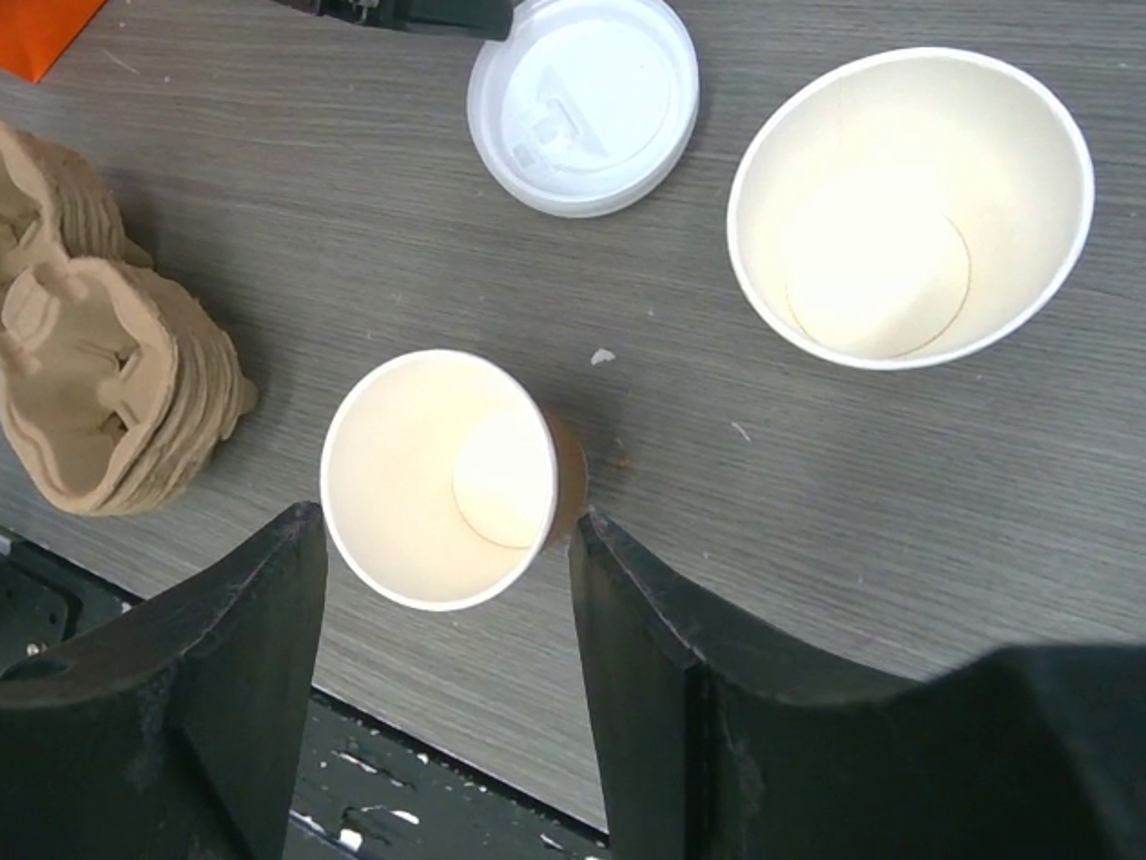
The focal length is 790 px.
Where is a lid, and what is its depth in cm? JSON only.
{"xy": [586, 87], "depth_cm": 32.1}
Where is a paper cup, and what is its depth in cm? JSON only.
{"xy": [911, 198], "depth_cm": 28.3}
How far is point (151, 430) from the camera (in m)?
0.330
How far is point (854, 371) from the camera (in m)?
0.296
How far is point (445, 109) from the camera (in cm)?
37.4
